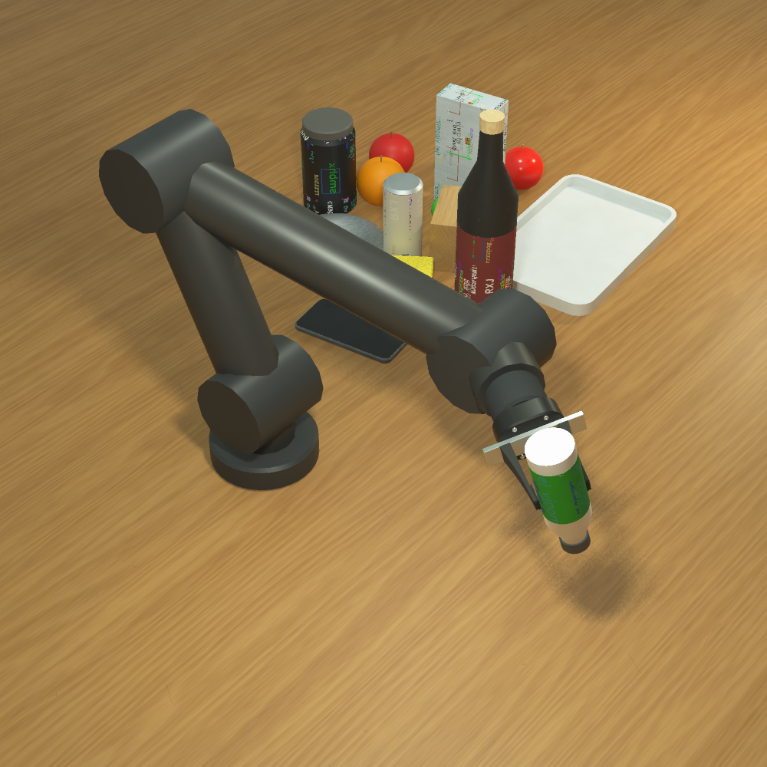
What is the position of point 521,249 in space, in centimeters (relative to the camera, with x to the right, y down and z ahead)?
(19.5, -18.8, 205.7)

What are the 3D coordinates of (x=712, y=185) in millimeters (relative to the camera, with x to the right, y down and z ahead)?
(492, -295, 2185)

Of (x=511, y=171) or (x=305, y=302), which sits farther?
(x=511, y=171)

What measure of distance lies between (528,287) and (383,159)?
31.6 centimetres

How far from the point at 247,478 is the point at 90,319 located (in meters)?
0.400

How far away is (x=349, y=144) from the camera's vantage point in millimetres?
2054

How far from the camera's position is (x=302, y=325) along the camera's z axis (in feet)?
6.293

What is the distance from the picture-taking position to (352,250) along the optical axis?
5.096ft

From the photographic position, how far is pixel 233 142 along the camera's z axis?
7.495ft

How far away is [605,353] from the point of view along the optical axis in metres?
1.886

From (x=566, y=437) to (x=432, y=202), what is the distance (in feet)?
2.766

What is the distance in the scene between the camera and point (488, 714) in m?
1.454

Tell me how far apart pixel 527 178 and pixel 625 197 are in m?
0.146

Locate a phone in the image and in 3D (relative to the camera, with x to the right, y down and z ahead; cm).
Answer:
(348, 332), at (-4.6, -6.7, 190.7)

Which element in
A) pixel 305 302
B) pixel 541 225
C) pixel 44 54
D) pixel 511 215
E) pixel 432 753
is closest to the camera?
pixel 432 753

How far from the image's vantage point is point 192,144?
154.1cm

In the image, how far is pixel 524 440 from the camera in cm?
148.0

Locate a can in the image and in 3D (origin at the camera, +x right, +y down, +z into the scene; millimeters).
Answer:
(403, 215), at (26, -225, 1954)

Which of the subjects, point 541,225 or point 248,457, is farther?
point 541,225
